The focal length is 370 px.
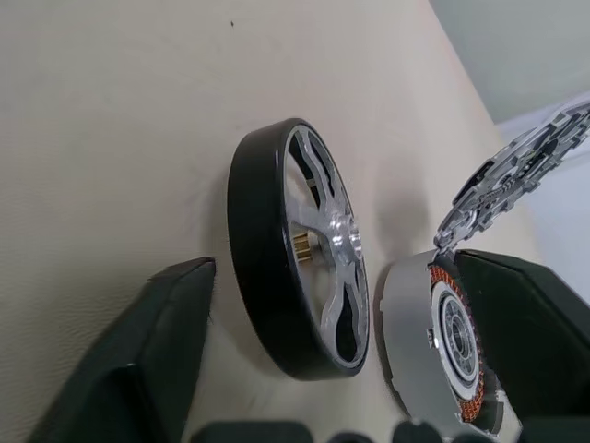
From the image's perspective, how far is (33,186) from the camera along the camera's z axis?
77 mm

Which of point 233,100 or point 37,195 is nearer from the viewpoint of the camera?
point 37,195

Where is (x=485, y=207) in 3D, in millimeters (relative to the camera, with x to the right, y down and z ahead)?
(93, -10, 177)

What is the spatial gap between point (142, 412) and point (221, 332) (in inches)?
1.59

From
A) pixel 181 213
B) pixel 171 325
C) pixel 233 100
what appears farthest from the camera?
pixel 233 100

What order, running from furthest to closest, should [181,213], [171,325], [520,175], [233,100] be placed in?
[520,175]
[233,100]
[181,213]
[171,325]

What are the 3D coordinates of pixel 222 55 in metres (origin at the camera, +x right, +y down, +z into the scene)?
(-0.027, -0.064, 0.135)

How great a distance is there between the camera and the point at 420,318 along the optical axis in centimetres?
15.0

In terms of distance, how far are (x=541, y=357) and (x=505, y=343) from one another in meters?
0.01

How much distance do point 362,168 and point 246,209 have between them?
0.12 m

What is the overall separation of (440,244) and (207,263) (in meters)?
0.12

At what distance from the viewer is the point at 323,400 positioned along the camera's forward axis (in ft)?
0.40

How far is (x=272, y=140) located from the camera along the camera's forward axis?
9.6 cm

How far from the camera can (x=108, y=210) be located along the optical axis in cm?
8.8

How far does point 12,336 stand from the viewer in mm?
68

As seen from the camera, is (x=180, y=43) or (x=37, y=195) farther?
(x=180, y=43)

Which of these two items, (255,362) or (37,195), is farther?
(255,362)

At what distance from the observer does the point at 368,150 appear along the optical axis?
20.9 cm

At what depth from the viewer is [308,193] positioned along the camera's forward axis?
5.28 inches

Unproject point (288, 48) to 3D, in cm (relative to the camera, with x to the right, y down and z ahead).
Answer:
(-0.4, -8.4, 17.0)

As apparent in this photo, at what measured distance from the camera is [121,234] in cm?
8.9

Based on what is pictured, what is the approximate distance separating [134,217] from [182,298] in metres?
0.03

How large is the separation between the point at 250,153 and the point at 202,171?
25mm
